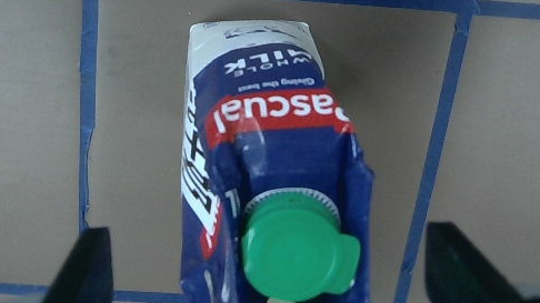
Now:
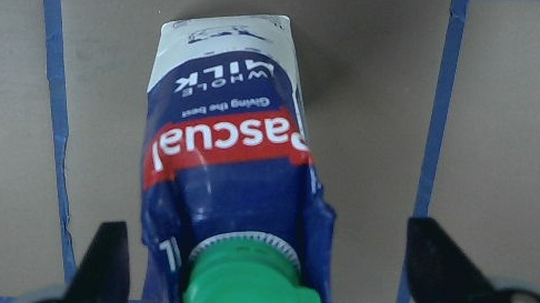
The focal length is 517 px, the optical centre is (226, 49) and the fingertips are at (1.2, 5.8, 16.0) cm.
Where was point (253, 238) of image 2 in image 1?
[302, 193]
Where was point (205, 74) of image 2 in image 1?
[251, 60]
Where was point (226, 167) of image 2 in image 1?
[279, 132]
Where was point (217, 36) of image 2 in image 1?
[252, 32]
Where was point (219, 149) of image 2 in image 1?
[273, 117]
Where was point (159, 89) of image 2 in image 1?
[206, 73]
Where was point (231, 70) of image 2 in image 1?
[276, 56]
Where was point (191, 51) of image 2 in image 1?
[232, 43]
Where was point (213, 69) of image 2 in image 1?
[259, 56]
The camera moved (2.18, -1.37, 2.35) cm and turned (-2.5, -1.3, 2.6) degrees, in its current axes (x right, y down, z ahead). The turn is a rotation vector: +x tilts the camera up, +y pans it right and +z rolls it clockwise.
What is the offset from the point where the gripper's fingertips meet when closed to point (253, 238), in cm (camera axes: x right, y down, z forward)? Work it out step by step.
Same point in image 1: (302, 193)
Lens distortion: small
With the camera's turn undone = (302, 193) rotated by (2.5, 1.3, -2.6) degrees = (319, 166)
Disparity in y = 166 - 238 = -72 px
Pixels from centre = 166 - 49 = 117 px
Depth = (focal length * move down - pixels from centre * move ahead) / disparity = (517 * (-1.37) - 117 * 2.35) / (-72) = (-708.29 - 274.95) / (-72) = -983.24 / (-72) = 13.7 cm
Right of the camera = (x - centre x) * depth / focal length = (253 - 226) * 13.7 / 517 = 0.7 cm
Down from the camera = (y - centre y) * depth / focal length = (238 - 49) * 13.7 / 517 = 5.0 cm
From the fingertips = (right, down, depth) - fingertips = (0.7, 5.0, 13.7) - (1.2, 5.8, 16.0) = (-0.5, -0.8, -2.3) cm
Would closing now pinch that exact spot? maybe
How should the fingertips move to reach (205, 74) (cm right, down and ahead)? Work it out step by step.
Same point in image 1: (251, 60)
Lens distortion: small
With the camera's turn undone = (251, 60) rotated by (2.5, 1.3, -2.6) degrees = (263, 36)
Disparity in x = 263 - 205 = 58 px
Pixels from centre = 263 - 226 = 37 px
Depth = (focal length * move right - pixels from centre * move ahead) / disparity = (517 * 2.18 - 37 * 2.35) / 58 = (1127.06 - 86.95) / 58 = 1040.11 / 58 = 17.9 cm
Right of the camera = (x - centre x) * depth / focal length = (205 - 226) * 17.9 / 517 = -0.7 cm
Down from the camera = (y - centre y) * depth / focal length = (74 - 49) * 17.9 / 517 = 0.9 cm
From the fingertips = (right, down, depth) - fingertips = (-0.7, 0.9, 17.9) - (1.2, 5.8, 16.0) = (-1.9, -4.9, 1.9) cm
Would closing now pinch that exact spot? no
